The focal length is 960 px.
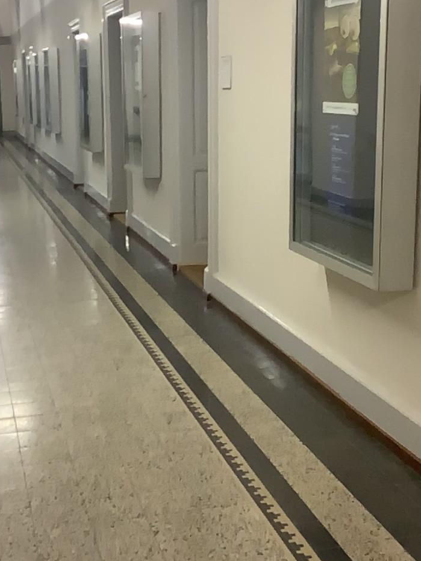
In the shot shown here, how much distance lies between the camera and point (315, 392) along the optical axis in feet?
16.2

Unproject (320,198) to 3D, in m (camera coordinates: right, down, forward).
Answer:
(0.53, -0.39, 4.57)

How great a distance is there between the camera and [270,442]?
4153mm

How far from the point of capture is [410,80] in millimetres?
3722

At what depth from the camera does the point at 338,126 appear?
435 centimetres

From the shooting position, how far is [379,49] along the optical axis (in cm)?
390

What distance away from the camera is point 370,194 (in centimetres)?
407

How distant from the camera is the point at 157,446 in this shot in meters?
4.17

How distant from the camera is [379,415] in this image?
4.33m

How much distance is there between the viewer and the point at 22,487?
375cm
